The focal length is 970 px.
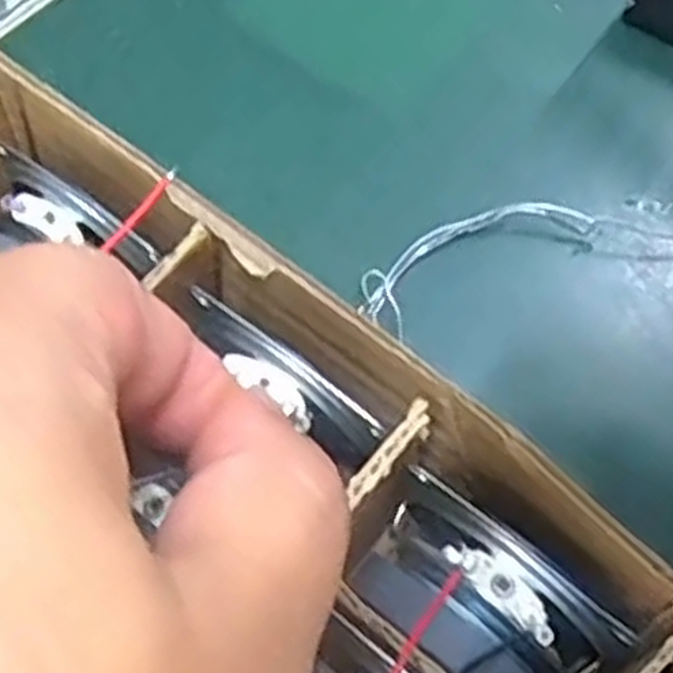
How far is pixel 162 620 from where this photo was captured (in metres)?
0.098

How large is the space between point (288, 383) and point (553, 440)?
123mm

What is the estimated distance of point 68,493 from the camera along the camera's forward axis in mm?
96

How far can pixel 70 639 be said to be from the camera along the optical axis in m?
0.089

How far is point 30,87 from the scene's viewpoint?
202mm

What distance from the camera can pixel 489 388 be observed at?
27.7 cm

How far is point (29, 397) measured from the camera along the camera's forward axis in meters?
0.097

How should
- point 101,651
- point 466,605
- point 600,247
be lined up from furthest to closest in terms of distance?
point 600,247, point 466,605, point 101,651

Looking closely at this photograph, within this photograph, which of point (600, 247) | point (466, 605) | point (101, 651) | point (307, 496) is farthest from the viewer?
point (600, 247)

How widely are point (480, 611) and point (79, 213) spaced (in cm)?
10.7

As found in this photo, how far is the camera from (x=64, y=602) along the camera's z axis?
0.297ft

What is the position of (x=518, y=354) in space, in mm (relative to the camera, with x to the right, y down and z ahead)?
(52, 5, 276)

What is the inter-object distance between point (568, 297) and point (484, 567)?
12.5cm

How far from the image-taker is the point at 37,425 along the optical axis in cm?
9.6

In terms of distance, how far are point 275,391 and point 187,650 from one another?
0.082 meters

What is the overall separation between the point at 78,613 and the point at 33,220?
0.119 m

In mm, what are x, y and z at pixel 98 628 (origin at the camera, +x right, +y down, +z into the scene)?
(-22, 27, 92)

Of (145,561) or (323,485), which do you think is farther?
(323,485)

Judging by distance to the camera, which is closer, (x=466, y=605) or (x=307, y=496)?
(x=307, y=496)

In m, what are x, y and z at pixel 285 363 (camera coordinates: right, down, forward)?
(-0.009, 0.005, 0.178)

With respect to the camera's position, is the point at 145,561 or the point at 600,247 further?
the point at 600,247

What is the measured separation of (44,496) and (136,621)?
0.050 feet

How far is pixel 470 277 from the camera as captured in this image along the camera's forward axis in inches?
10.86
